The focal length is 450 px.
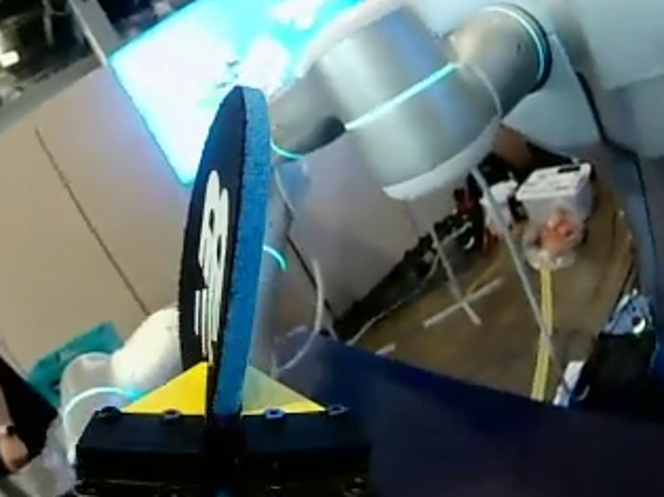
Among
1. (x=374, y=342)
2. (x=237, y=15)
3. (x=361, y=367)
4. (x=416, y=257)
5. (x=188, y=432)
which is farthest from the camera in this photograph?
(x=416, y=257)

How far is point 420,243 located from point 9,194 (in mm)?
2402

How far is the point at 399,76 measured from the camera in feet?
1.15

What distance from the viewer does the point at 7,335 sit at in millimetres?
1815

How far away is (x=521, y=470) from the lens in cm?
48.4

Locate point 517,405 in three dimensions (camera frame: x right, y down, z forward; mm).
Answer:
(280, 230, 587)

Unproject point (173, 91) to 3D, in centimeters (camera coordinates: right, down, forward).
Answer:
(-61.6, -62.4, 161.1)

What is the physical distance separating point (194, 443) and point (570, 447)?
1.849ft

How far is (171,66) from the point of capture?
5.153 ft

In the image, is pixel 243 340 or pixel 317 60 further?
pixel 317 60

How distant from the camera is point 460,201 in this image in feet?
9.21

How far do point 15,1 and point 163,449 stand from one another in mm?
6937

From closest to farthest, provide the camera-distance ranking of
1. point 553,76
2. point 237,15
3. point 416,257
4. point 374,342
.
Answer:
point 553,76, point 237,15, point 374,342, point 416,257

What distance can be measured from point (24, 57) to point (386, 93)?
7.22 metres

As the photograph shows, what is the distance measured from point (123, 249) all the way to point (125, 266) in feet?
0.28

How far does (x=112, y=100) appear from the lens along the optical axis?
186.7 centimetres

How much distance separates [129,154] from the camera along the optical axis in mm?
1955

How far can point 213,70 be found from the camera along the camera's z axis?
160.7 centimetres

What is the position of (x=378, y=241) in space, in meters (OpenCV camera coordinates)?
(0.282, -0.041, 2.693)

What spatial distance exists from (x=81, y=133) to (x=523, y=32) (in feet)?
6.62

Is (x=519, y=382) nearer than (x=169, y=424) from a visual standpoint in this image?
No

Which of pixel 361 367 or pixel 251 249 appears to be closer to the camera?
pixel 251 249

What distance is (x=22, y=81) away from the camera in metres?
5.50
